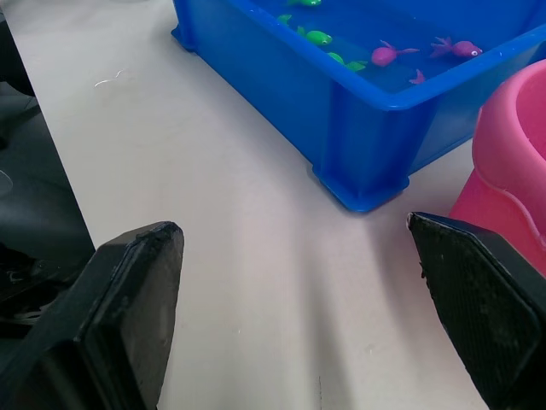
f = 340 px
depth of the pink bucket @ (511, 162)
No need to be exact.
The depth is 4 inches.
How far are the pink bucket @ (511, 162) and point (251, 311) from each other? No need to be exact.
It comes to 5 inches.
Estimate the true distance between point (183, 202) and point (360, 206). No need to be exact.
Roughly 4 inches.
What depth would a depth sensor at the camera report for point (183, 202)? No need to be exact.
I'd estimate 9 inches.
I'd like the distance from the camera to point (427, 102). No need to be exact.
6 inches, roughly.
Depth of point (360, 206) minus depth of point (443, 254)? No need to be exact.
Around 5 inches, I think.
How far from point (443, 254) is point (427, 102)? No need to be exact.
roughly 4 inches
Camera-to-point (155, 208) range? No need to be exact.
About 9 inches from the camera.
